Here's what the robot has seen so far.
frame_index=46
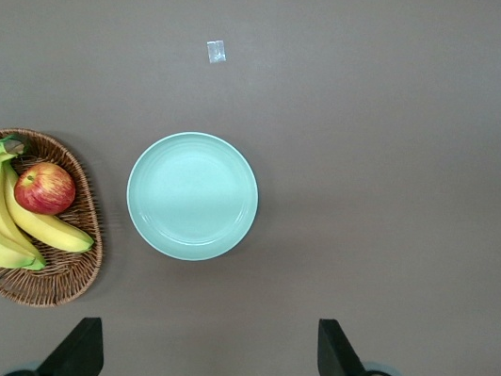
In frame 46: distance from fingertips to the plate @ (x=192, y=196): 0.415 meters
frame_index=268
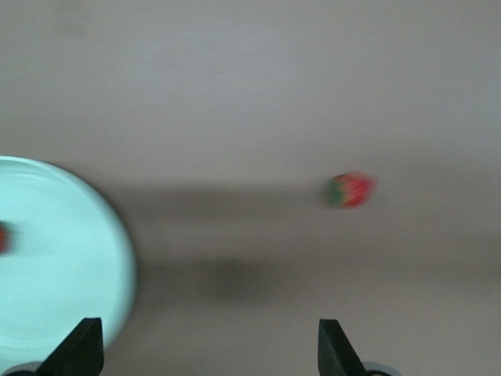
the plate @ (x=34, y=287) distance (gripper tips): 0.243 meters
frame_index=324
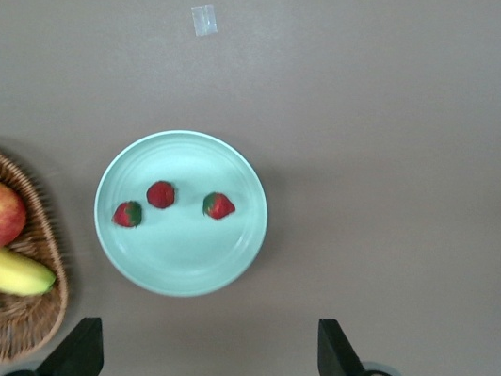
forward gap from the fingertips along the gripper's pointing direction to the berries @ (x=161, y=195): 0.250 meters
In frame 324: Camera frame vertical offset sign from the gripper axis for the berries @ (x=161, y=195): Up
